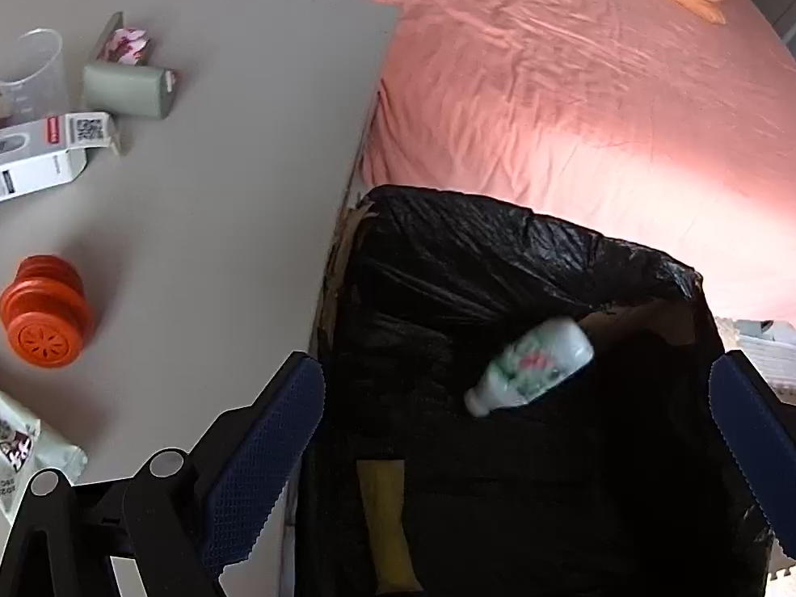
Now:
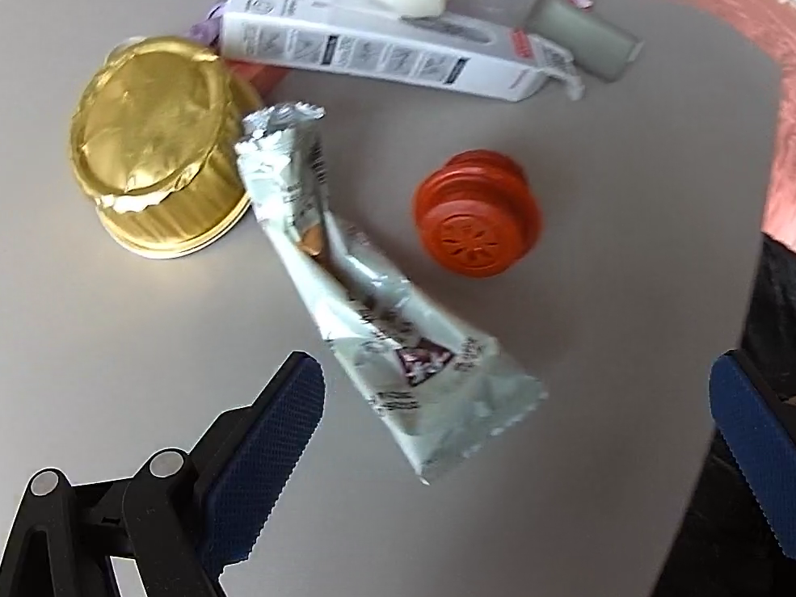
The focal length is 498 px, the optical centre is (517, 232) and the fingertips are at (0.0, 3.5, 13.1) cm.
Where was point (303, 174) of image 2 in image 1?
out of view
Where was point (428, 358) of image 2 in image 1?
[17, 447]
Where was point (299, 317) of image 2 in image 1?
out of view
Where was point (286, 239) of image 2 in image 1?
out of view
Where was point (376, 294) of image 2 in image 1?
out of view
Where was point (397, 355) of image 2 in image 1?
[1, 450]
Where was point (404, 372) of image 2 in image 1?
[9, 462]
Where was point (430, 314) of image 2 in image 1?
[10, 413]
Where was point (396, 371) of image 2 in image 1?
[6, 463]
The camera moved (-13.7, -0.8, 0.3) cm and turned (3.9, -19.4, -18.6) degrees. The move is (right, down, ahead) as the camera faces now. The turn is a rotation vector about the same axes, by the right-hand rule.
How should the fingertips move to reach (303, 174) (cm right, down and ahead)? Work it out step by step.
Match in image 1: out of view, so can't triangulate
Depth: about 14.4 cm
Right of the camera: about -6.7 cm
Down from the camera: about -1.8 cm
From the fingertips = (right, down, depth) - fingertips = (-6.7, -1.8, 14.4) - (0.0, 3.5, 13.1) = (-6.7, -5.3, 1.3) cm
Between the fingers? no
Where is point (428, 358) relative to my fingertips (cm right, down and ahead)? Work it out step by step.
Match in image 1: (17, 447)
Lens distortion: too large to triangulate
Depth: about 15.3 cm
Right of the camera = (x - centre x) * depth / focal length = (428 - 517) * 15.3 / 498 = -2.7 cm
Down from the camera = (y - centre y) * depth / focal length = (358 - 232) * 15.3 / 498 = 3.9 cm
From the fingertips = (right, down, depth) - fingertips = (-2.7, 3.9, 15.3) - (0.0, 3.5, 13.1) = (-2.7, 0.4, 2.2) cm
Between the fingers? no
